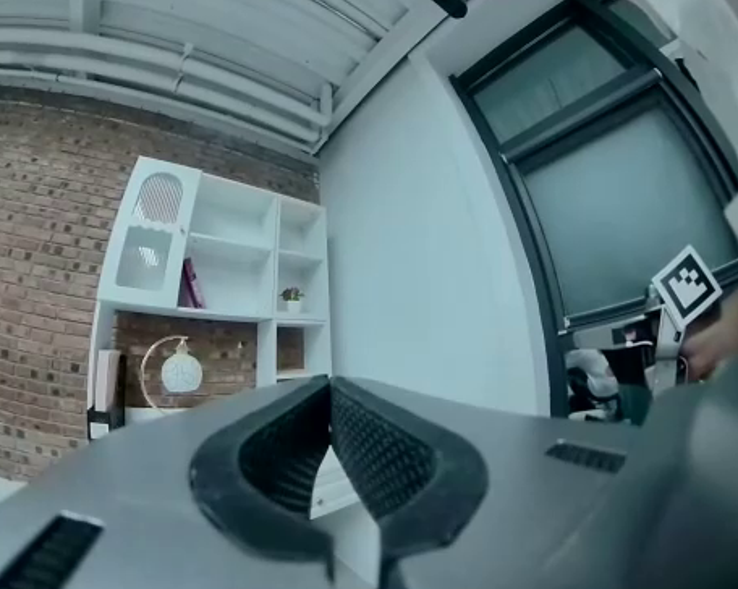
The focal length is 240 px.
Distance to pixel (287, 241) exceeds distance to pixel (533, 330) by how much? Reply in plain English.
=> My estimate is 609 millimeters.
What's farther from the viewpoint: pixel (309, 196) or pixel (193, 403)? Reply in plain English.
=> It's pixel (309, 196).
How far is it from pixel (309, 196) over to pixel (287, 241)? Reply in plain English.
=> roughly 521 millimeters
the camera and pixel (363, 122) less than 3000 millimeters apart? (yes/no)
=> yes
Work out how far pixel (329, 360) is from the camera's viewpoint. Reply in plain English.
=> 1180 millimeters from the camera.
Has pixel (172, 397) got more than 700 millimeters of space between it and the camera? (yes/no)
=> yes
